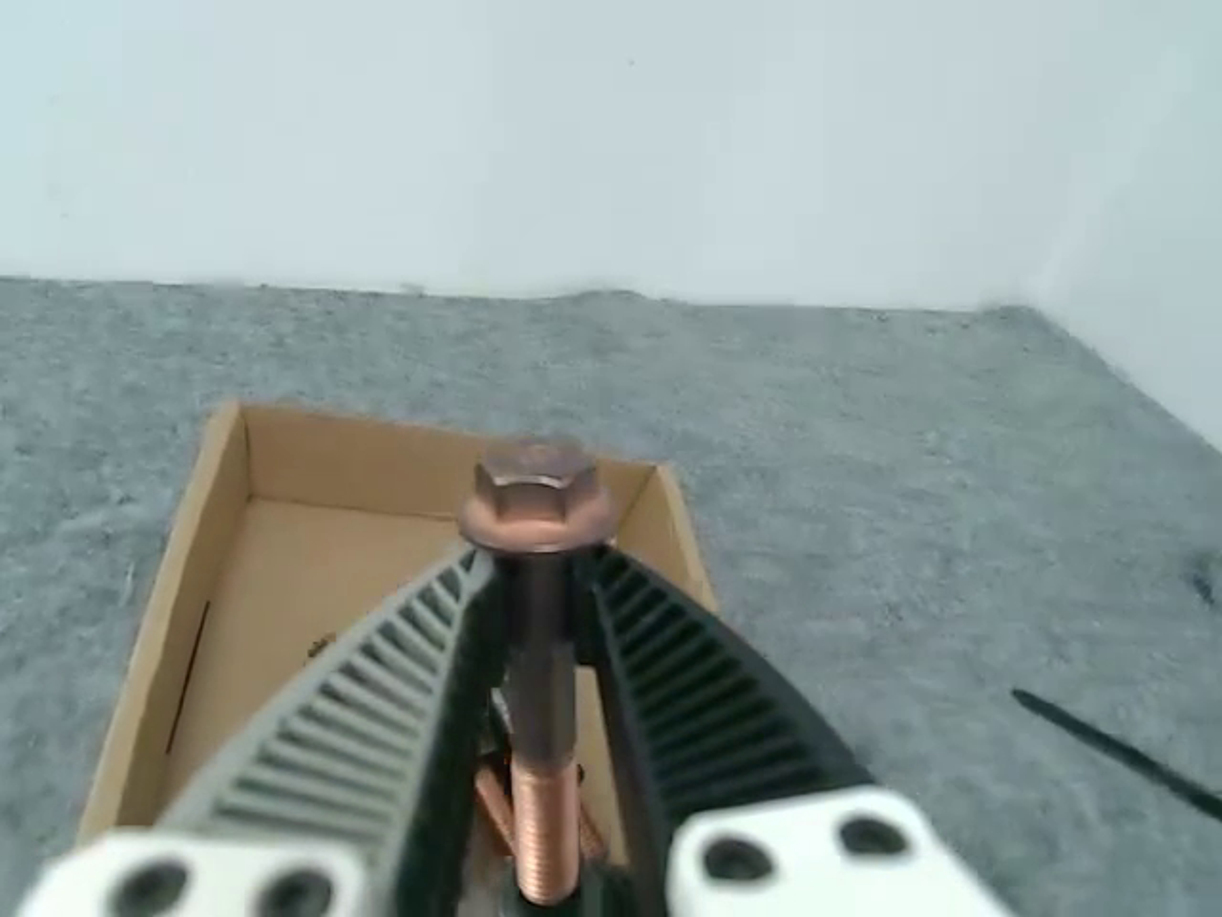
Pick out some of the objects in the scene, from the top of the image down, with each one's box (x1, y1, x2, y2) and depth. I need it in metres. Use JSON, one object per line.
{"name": "brown cardboard box", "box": [80, 403, 714, 860], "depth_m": 0.291}
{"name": "thin black stick", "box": [1012, 690, 1222, 821], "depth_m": 0.329}

